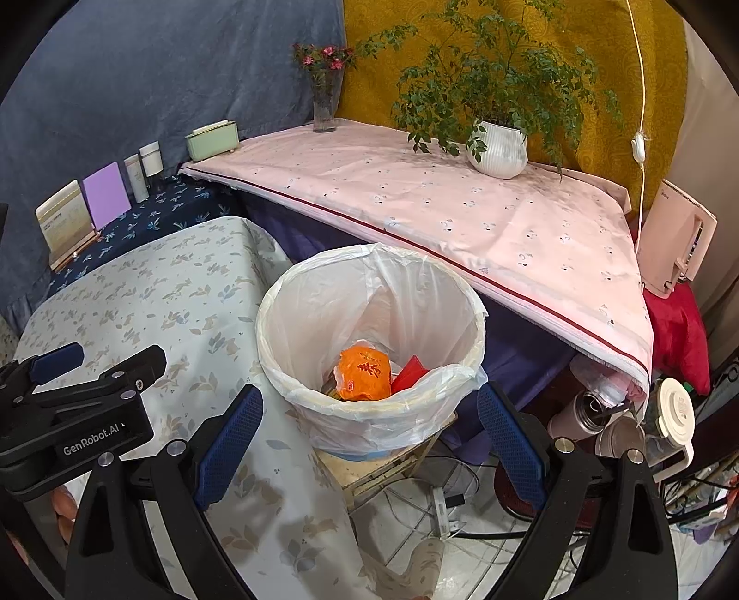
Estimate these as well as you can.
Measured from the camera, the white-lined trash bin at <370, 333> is four hundred eighty-three millimetres away.
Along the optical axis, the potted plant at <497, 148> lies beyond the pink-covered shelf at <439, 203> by eighty millimetres.
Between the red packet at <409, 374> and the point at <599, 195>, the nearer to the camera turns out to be the red packet at <409, 374>.
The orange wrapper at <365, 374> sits three hundred eighty-one millimetres from the camera.
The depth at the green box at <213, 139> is seven hundred fifty-one millimetres.
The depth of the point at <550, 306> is two hundred eighty-eight millimetres.
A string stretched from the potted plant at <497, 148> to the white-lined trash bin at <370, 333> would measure five hundred ten millimetres.
